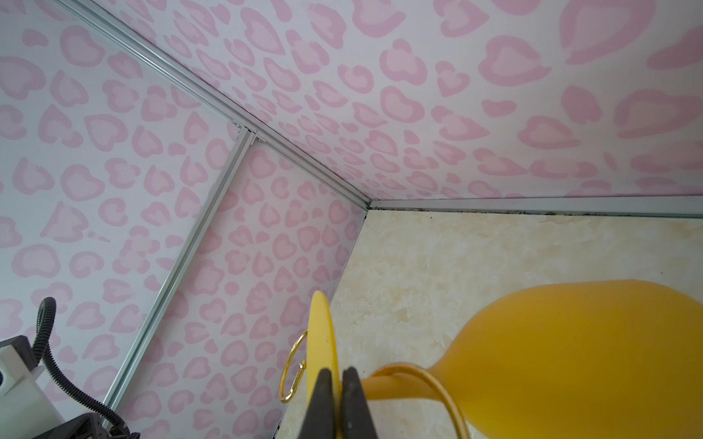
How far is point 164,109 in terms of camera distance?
2.025 ft

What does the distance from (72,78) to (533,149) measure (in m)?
0.841

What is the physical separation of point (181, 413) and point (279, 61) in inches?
31.68

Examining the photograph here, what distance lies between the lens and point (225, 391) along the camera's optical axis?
723mm

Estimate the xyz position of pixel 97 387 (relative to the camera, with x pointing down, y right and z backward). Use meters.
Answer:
(0.352, -0.568, -0.577)

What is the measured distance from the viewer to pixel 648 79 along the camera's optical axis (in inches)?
10.21

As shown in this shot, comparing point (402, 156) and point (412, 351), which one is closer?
point (412, 351)

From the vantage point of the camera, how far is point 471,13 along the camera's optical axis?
273 mm

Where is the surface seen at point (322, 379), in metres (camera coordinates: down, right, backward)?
(0.046, -0.009, -0.084)

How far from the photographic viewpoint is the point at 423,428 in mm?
435

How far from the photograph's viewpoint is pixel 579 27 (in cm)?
24.8

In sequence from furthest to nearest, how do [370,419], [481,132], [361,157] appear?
[361,157]
[481,132]
[370,419]

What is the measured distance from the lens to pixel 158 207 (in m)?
0.622

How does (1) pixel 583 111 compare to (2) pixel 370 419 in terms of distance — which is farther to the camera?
(1) pixel 583 111

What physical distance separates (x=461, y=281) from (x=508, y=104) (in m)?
0.276

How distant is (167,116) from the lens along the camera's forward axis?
0.621m

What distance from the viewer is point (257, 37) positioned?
43.1 centimetres

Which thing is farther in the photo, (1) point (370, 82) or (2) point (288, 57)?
(2) point (288, 57)

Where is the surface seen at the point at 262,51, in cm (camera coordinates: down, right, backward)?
(-25.9, -14.8, -45.7)

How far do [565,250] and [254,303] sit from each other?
2.252 feet

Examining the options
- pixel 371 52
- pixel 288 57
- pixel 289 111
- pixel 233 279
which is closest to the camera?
pixel 371 52

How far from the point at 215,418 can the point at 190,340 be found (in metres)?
0.220

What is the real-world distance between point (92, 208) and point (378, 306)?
25.68 inches
